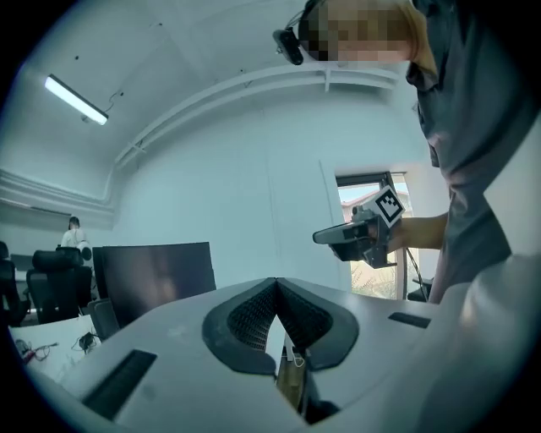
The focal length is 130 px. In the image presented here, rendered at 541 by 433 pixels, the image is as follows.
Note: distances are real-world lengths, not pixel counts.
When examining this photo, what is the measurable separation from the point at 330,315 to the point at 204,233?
57.23 inches

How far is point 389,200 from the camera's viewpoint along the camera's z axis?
0.197 meters

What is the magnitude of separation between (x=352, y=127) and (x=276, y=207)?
132.5 centimetres

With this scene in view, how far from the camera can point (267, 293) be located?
0.287 feet

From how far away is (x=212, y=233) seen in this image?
125.9 cm

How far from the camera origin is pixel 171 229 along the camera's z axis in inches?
54.74

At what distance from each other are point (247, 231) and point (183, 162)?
1.416 meters

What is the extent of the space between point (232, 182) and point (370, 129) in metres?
1.761

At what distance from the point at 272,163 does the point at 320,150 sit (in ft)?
1.735

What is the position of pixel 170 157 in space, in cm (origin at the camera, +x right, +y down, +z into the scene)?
(-164.9, -94.8, 164.8)

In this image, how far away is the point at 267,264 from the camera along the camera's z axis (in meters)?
1.105

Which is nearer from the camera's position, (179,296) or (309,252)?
(179,296)

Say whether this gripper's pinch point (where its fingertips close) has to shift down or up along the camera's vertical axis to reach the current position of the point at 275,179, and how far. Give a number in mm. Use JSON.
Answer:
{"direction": "up", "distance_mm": 411}

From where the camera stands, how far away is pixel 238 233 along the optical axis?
120.5cm

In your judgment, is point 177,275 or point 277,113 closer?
point 177,275

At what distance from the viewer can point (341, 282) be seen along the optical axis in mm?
966

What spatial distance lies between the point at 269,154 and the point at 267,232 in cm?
82.4

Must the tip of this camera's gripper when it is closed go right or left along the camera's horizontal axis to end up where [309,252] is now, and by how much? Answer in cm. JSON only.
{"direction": "right", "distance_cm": 32.5}

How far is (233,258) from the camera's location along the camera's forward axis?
117.1 cm

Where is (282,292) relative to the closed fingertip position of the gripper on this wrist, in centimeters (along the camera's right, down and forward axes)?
(0.1, 0.6, -1.9)

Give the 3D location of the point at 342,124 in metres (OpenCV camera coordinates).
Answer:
(0.841, -1.078, 1.202)

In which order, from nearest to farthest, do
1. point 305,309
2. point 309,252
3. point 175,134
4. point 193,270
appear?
point 305,309
point 193,270
point 309,252
point 175,134

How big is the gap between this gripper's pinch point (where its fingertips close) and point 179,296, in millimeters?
676

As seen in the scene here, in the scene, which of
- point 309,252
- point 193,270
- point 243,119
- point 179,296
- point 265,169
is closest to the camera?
point 179,296

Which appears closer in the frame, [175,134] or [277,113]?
[277,113]

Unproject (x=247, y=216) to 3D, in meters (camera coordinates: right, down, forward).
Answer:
(-0.236, 0.003, 1.220)

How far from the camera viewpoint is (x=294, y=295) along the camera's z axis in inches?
3.00
